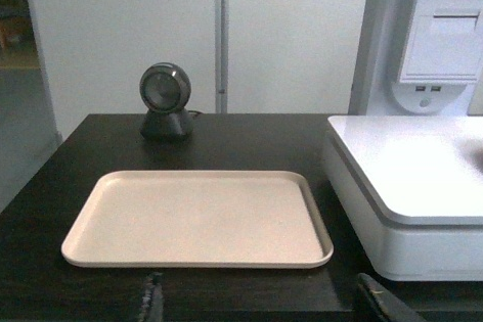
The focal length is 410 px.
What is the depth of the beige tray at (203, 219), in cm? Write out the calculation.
True size ~ 30.3 cm
Endpoints: (77, 219), (320, 219)
Apparent size = 320 - 77 = 243 px
Distance from the camera = focal length * true size / apparent size = 410 * 30.3 / 243 = 51.1 cm
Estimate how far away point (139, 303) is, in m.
0.088
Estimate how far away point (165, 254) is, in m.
0.463
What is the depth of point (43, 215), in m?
0.535
